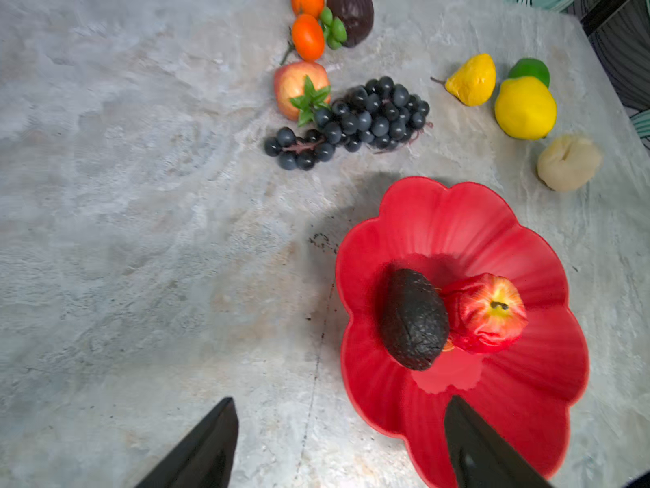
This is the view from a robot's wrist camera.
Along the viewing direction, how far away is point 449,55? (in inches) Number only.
16.5
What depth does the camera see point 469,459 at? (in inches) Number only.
2.9
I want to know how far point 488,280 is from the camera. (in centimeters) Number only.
22.6
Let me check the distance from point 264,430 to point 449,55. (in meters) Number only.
0.517
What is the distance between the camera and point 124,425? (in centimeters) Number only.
20.0
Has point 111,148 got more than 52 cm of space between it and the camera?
Nope
